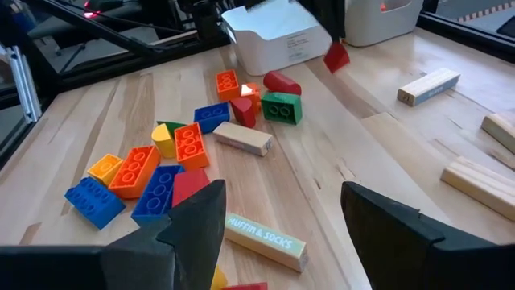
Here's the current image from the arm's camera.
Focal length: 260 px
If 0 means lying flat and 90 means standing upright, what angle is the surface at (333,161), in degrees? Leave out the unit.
0
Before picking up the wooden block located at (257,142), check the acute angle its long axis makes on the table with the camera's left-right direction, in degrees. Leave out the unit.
36
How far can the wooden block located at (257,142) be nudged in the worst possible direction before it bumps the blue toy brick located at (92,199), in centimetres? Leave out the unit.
12.4
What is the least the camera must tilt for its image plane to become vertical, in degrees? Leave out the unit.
41
